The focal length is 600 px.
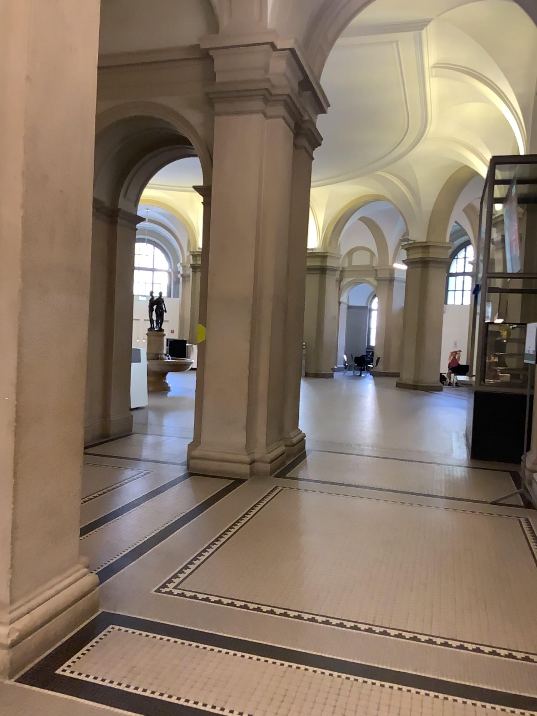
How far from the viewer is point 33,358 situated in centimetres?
275

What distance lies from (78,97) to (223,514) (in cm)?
336

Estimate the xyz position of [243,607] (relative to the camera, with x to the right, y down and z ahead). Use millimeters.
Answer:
(-136, 1456, 3379)

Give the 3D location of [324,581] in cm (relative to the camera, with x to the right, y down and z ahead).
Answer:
(36, 147, 378)

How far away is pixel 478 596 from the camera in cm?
372

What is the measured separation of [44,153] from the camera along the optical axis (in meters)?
2.81

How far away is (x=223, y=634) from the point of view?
3.07 meters

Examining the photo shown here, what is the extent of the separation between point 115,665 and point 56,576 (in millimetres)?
541

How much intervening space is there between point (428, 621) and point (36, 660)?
2054 mm

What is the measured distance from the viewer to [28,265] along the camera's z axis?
272 centimetres

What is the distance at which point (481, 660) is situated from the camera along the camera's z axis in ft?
9.72

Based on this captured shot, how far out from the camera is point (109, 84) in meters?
3.29

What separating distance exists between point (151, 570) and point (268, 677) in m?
1.33

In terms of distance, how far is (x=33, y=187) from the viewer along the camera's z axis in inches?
109

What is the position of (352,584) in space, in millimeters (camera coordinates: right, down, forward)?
(537, 1480, 3762)

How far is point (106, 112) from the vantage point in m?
3.35
